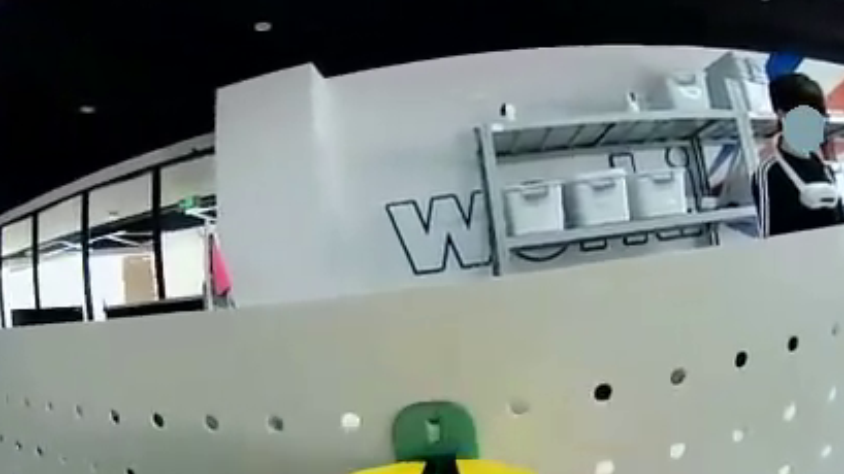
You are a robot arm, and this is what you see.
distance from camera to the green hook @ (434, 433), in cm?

Approximately 11.6 cm

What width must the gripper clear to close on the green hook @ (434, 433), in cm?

Approximately 2.4 cm

